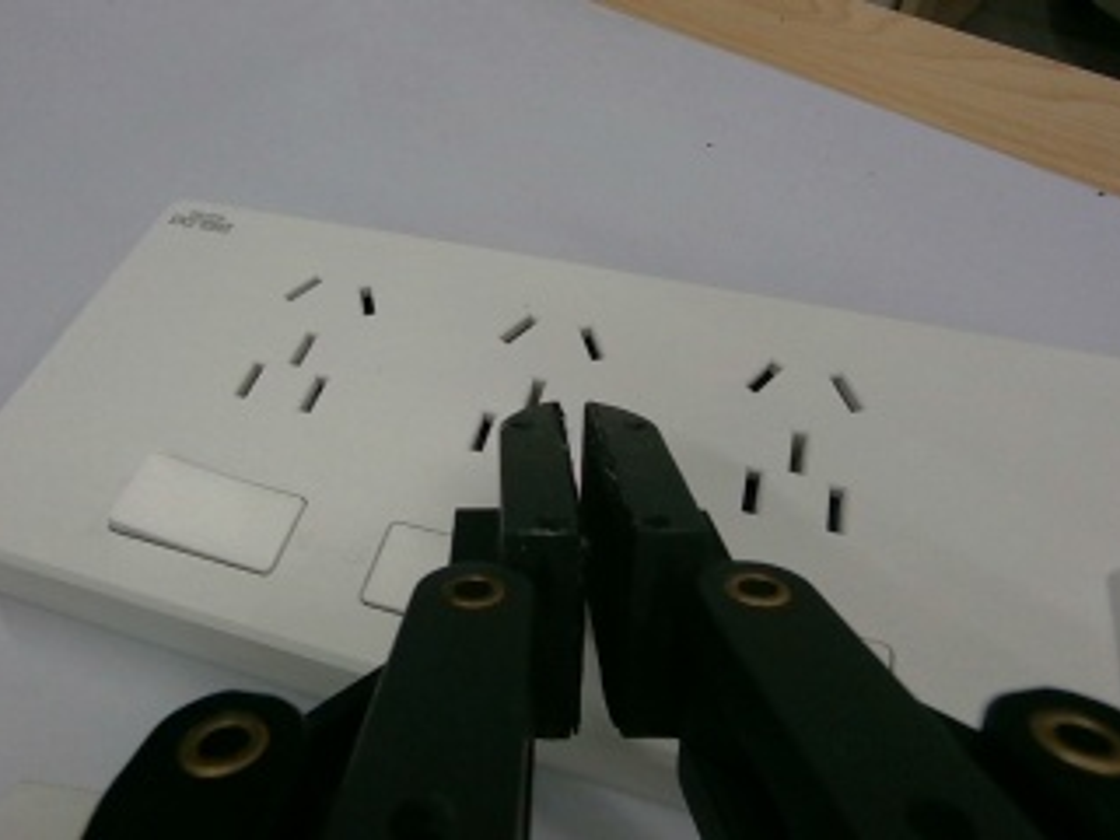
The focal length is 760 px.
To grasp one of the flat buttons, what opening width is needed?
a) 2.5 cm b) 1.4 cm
b
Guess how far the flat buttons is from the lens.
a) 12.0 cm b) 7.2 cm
a
